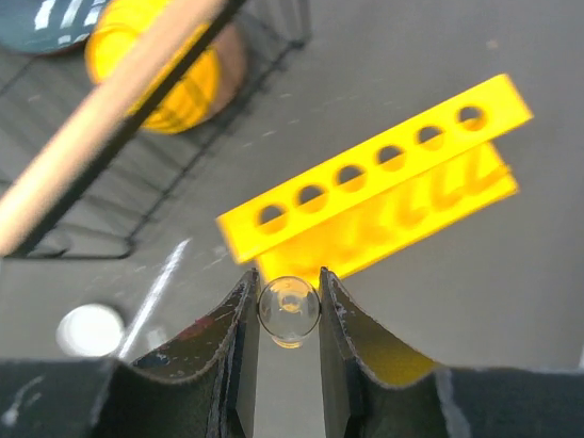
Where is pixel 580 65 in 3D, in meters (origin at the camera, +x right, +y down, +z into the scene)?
(0.267, -0.142, 0.377)

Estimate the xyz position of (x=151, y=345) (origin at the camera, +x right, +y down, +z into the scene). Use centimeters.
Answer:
(-13.2, 11.9, 39.3)

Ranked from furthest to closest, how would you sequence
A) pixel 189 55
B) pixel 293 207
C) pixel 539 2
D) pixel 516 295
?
pixel 539 2
pixel 516 295
pixel 293 207
pixel 189 55

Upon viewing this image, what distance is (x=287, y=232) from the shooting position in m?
0.299

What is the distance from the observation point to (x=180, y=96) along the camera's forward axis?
1.149 feet

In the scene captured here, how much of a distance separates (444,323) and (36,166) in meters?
0.322

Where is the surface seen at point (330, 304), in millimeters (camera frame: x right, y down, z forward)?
(10, 23, 110)

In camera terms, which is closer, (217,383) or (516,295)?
(217,383)

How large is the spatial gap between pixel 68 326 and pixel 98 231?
94 millimetres

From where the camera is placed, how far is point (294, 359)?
1.219ft

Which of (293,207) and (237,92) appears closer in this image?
(293,207)

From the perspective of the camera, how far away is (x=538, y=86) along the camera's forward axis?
380 millimetres

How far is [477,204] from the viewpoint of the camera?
354 mm

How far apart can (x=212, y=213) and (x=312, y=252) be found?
0.107 meters

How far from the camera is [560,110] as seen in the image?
1.225ft

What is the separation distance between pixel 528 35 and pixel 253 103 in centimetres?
27.1

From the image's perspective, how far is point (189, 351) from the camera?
0.080 metres

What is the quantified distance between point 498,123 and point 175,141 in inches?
11.48

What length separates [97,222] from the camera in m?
0.422

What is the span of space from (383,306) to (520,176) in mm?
170

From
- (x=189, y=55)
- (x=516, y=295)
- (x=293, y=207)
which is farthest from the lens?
(x=516, y=295)

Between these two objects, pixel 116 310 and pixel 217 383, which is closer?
pixel 217 383

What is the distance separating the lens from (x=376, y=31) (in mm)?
411
